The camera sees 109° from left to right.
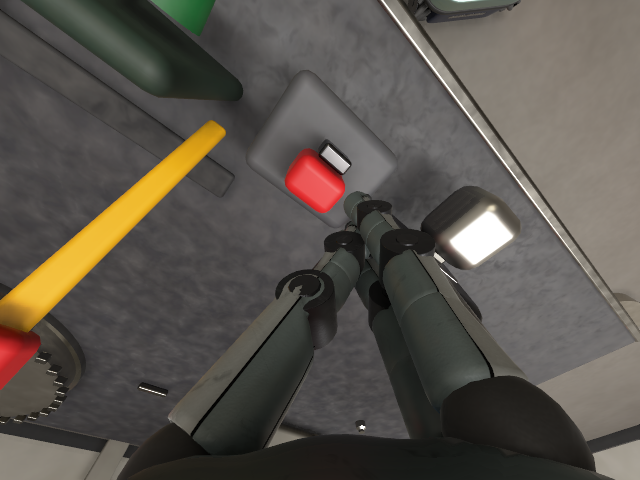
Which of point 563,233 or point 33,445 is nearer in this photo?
point 563,233

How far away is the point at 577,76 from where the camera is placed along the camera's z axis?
108.1cm

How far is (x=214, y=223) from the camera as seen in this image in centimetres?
50.8

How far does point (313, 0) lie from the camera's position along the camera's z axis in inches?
13.11

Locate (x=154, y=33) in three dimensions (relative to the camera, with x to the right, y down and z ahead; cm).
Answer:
(-15.5, -19.4, 21.5)

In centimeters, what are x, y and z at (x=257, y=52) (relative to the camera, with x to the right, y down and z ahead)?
(-9.9, -29.6, 36.1)

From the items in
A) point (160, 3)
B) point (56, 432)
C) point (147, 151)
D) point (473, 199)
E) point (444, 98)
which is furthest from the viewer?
point (56, 432)

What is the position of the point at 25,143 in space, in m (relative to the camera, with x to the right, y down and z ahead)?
(-0.535, -0.175, 0.415)

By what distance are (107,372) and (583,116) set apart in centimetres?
236.5

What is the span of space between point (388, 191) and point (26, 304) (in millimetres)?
505

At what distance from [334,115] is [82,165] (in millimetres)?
491

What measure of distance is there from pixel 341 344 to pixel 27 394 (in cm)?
97.9

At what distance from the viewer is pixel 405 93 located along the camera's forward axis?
39.5 cm

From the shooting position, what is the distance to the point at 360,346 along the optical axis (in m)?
0.749

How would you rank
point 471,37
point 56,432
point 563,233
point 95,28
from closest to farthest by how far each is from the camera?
point 95,28 < point 563,233 < point 471,37 < point 56,432

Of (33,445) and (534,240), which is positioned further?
(33,445)

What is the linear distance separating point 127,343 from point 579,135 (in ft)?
7.266

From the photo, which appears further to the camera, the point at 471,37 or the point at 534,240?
the point at 471,37

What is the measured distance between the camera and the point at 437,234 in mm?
363

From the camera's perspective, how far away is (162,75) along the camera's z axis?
7.25 inches

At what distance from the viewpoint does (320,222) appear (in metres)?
0.515

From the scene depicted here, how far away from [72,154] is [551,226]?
3.359ft

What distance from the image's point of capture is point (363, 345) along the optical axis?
747 millimetres
